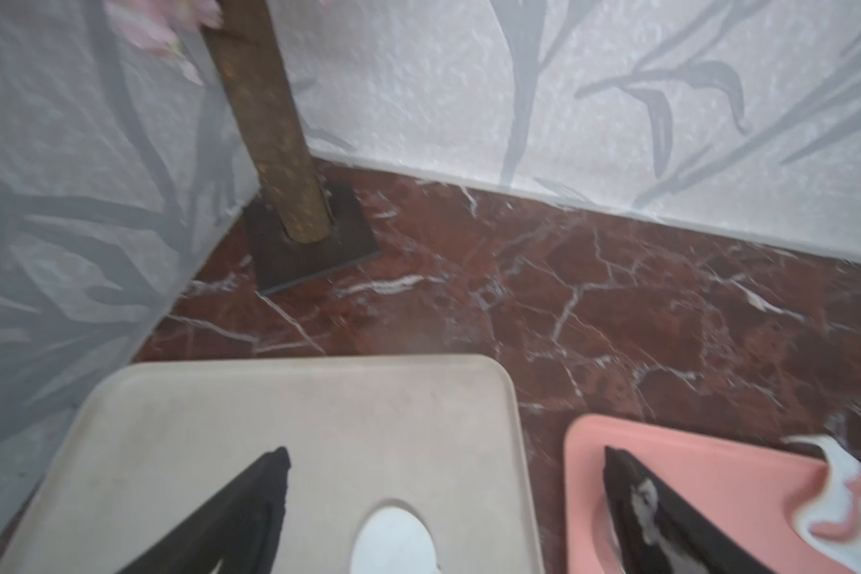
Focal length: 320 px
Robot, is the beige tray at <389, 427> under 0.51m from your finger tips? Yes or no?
Yes

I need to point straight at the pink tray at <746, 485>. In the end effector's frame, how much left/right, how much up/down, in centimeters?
27.2cm to the right and 19.0cm down

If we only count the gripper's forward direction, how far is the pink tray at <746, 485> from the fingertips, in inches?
4.6in

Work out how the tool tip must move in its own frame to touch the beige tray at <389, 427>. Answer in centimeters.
4.8cm to the left, 15.2cm down and 14.5cm forward

